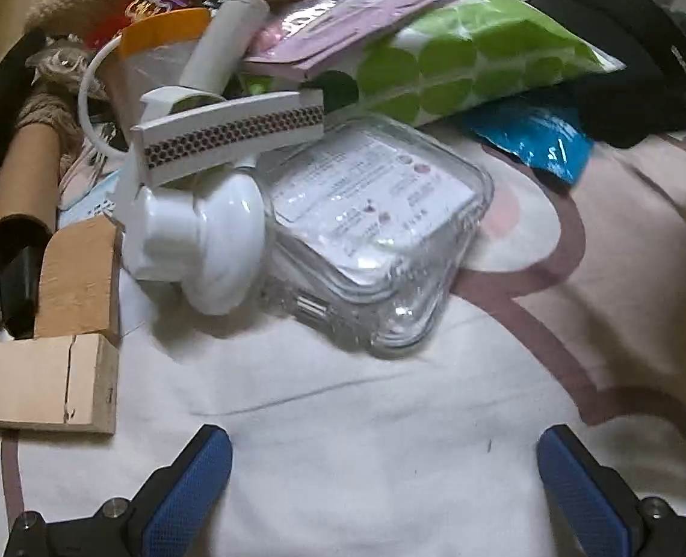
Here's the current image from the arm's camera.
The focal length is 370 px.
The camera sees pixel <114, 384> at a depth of 11.2cm.
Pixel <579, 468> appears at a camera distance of 6.8cm.
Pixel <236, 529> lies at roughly 8.5cm from the camera.
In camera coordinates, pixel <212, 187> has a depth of 11.1cm.
